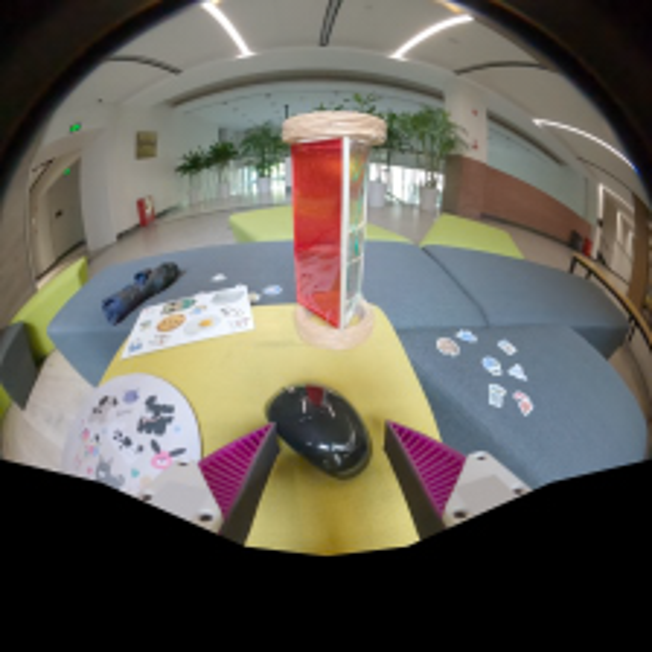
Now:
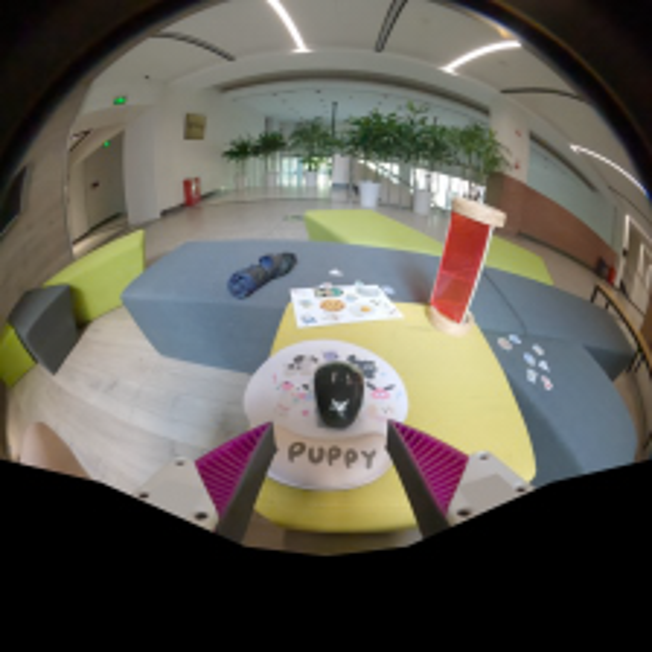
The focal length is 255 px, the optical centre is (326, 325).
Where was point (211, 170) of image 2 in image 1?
[164, 187]
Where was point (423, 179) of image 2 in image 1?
[377, 172]
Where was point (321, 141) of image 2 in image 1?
[272, 145]
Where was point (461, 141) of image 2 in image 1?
[413, 126]
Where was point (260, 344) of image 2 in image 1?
hidden
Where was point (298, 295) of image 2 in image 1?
[146, 314]
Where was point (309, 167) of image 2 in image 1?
[262, 173]
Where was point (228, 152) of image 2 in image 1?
[181, 167]
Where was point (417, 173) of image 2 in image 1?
[371, 166]
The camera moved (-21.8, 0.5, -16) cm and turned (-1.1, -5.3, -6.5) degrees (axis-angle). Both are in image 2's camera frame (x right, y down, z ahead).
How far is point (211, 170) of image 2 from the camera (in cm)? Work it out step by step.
In image 1: (164, 187)
Lens distortion: too large to triangulate
Depth ≈ 465.8 cm
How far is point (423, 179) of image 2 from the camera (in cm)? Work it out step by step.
In image 1: (377, 172)
Lens distortion: too large to triangulate
Depth ≈ 411.2 cm
